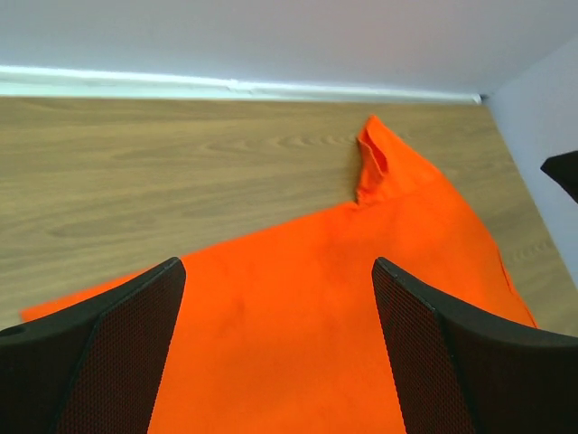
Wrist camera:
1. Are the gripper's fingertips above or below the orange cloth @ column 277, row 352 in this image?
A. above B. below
A.
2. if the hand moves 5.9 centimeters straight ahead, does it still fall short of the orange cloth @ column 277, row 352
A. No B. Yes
A.
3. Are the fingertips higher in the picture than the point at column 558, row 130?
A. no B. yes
A.
